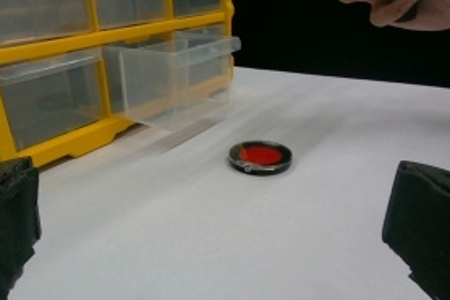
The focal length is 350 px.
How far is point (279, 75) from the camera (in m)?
0.653
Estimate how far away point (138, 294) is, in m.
0.205
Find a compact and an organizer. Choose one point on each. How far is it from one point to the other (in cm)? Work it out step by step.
Compact: at (259, 158), depth ≈ 33.7 cm
Organizer: at (96, 42), depth ≈ 36.9 cm
Offset in the image plane ≈ 20.4 cm
Depth offset = 36.9 - 33.7 = 3.2 cm
Distance = √(offset in the image plane² + depth offset²) = √(20.4² + 3.2²) = 20.6 cm
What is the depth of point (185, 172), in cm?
33.6
